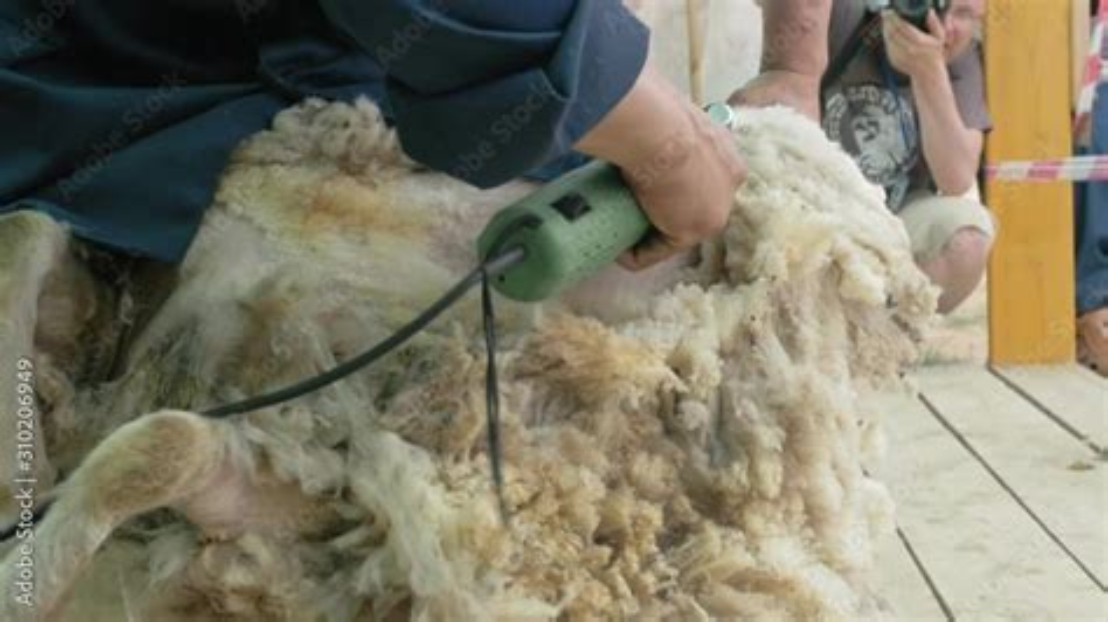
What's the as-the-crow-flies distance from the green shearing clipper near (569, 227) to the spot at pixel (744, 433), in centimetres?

21.8 cm

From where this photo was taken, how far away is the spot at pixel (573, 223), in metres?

1.456 m

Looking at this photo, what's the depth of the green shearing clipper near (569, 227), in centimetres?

145.4 cm

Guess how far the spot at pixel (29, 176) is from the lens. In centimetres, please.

152.7 cm

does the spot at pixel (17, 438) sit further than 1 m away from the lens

Yep

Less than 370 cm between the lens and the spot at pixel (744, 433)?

Yep

